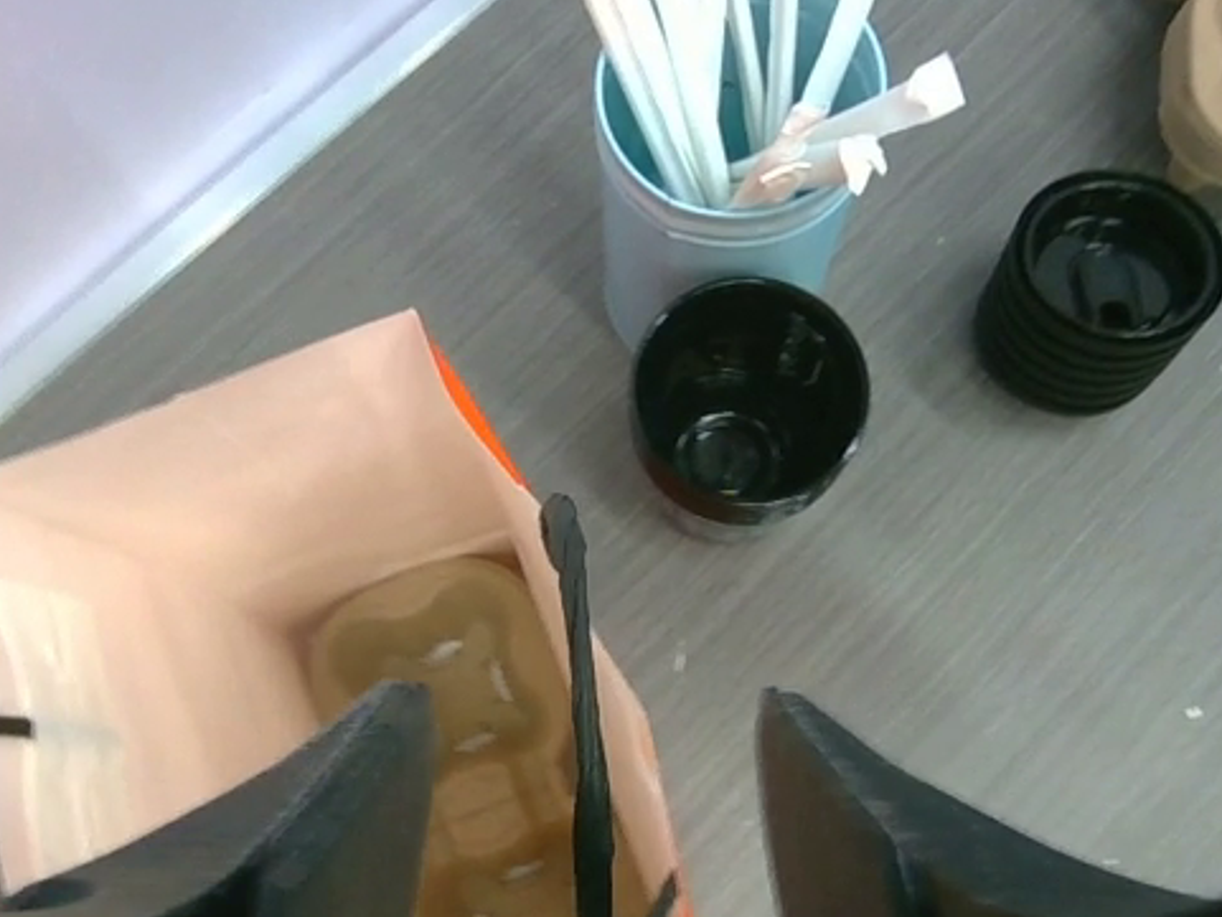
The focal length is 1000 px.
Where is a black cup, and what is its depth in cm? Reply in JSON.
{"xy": [750, 400], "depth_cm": 44.7}
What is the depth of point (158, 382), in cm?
50.6
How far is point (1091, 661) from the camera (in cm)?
46.7
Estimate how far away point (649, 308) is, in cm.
44.0
